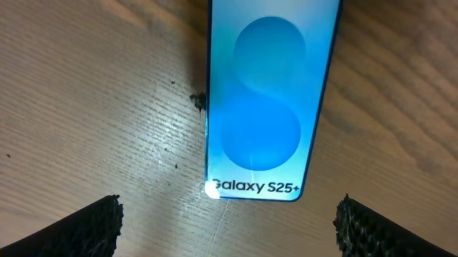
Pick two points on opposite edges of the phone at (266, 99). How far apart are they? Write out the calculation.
Physical span: about 7.5 cm
Opposite edges: (206, 97), (322, 101)
Apparent span = sqrt((322 - 206)^2 + (101 - 97)^2) = 116 px
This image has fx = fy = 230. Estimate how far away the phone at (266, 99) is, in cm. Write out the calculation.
Distance = focal length * physical span / apparent span = 230 * 7.5 / 116 = 14.9 cm
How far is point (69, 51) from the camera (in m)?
0.147
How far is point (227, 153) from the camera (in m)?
0.166
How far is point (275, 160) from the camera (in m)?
0.167
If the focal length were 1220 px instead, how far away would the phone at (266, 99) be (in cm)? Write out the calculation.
Distance = focal length * physical span / apparent span = 1220 * 7.5 / 116 = 78.9 cm
